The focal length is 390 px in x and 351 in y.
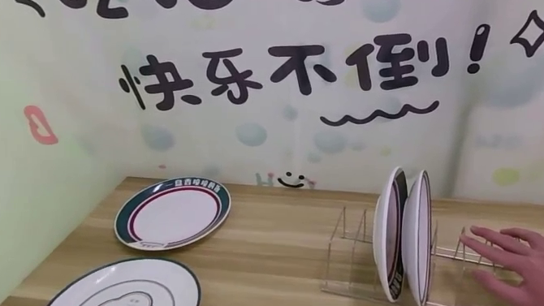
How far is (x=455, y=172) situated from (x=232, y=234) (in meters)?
0.427

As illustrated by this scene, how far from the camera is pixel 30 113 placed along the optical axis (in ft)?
2.188

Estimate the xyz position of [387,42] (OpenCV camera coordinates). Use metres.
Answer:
(0.172, -0.182, 0.546)

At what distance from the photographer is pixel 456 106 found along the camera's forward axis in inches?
23.95

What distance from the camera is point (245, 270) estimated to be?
63.4 centimetres

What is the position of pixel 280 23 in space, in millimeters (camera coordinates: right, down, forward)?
(12, -220, 579)

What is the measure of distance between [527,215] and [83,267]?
755 millimetres

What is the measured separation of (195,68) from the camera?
0.652 m

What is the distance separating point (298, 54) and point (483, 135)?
0.364 meters

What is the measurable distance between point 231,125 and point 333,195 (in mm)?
250

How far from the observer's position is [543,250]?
18.81 inches

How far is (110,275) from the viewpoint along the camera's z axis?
2.089 feet

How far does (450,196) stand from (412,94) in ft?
0.933

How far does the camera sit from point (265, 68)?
0.641 metres

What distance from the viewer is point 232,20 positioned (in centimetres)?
59.2

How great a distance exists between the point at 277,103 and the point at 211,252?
11.49 inches

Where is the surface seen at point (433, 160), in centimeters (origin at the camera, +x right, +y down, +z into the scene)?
(30.0, 1.7, 69.2)

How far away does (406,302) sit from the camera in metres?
0.567
